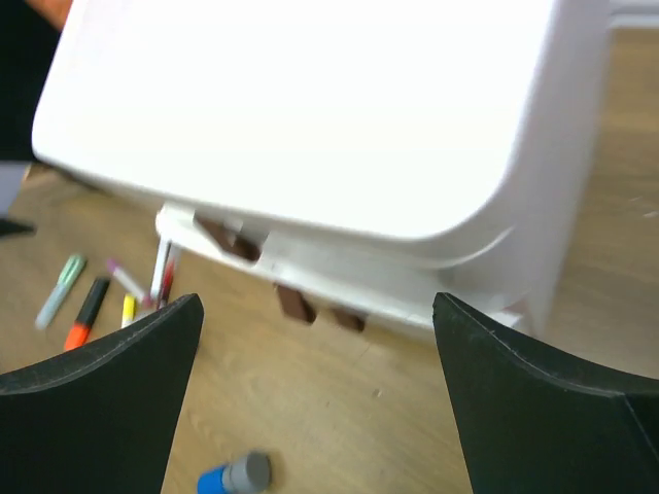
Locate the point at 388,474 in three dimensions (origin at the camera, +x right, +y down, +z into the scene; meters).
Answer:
(0.045, 0.180, 0.319)

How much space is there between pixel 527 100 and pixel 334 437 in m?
0.32

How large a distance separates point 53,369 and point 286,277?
151 millimetres

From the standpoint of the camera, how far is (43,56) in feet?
1.43

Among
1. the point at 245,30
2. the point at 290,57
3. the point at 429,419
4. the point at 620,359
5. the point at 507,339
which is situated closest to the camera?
the point at 507,339

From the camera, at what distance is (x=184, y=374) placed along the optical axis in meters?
0.13

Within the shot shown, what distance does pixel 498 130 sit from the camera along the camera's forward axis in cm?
10.9

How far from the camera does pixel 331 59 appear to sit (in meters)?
0.15

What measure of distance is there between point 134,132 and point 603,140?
1.115 ft

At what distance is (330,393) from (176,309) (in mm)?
269

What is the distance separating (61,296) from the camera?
61.4cm

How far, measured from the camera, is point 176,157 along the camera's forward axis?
17.9 centimetres

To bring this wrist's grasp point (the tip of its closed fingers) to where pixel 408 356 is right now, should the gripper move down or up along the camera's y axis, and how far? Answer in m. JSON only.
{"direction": "down", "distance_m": 0.071}

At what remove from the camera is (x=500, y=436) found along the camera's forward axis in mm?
90

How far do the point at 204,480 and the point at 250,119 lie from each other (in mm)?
345

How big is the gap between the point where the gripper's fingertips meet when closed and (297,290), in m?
0.10

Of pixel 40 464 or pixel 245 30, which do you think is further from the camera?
pixel 245 30

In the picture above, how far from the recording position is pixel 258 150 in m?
0.15

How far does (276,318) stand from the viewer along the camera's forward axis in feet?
1.38

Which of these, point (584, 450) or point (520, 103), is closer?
point (584, 450)

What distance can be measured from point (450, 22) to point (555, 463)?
0.410 ft

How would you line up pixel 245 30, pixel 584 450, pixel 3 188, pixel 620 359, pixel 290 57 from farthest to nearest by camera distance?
pixel 3 188 > pixel 620 359 > pixel 245 30 > pixel 290 57 > pixel 584 450

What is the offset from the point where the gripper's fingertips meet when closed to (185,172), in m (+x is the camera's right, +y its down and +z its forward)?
(-0.056, -0.052, 0.022)

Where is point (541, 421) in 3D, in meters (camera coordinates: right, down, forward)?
(0.038, 0.031, 0.073)

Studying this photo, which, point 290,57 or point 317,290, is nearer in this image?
point 290,57

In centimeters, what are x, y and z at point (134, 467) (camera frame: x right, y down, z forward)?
(-4.8, 5.3, 9.8)

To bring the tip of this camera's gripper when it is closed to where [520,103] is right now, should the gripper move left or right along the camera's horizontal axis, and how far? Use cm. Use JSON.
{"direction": "right", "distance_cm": 5.7}
